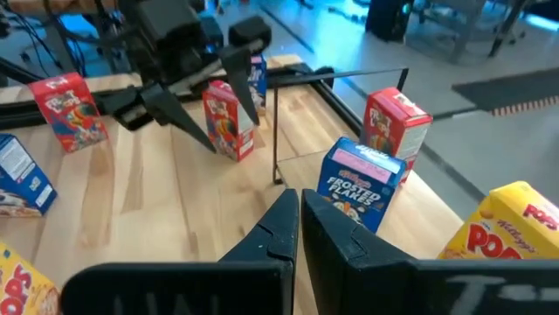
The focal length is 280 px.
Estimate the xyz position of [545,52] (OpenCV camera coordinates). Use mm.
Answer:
(3008, -1155, 3172)

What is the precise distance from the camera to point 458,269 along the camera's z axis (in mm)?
35

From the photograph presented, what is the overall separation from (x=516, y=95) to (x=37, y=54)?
4039 mm

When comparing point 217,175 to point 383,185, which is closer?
point 383,185

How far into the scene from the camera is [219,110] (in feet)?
1.50

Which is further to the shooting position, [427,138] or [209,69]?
[427,138]

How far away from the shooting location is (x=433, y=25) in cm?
368.0

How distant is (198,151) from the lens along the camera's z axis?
0.52 metres

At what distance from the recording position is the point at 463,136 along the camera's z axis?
6.404ft

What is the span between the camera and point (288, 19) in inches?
151.43

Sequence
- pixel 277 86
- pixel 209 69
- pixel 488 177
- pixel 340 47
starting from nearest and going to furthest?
pixel 209 69 < pixel 277 86 < pixel 488 177 < pixel 340 47

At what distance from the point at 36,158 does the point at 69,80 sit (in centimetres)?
15.9

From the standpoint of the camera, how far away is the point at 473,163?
1.74 metres

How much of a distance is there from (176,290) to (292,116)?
1.947 ft

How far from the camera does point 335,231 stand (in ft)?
0.23

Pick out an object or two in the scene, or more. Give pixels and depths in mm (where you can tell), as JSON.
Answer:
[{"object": "blue box", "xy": [255, 80]}, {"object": "red box", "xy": [229, 118], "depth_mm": 456}, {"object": "thin black shelf post", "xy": [275, 131]}]

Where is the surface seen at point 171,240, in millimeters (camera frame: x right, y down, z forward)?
(-146, 115, 386)

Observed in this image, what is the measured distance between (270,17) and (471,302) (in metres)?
4.30
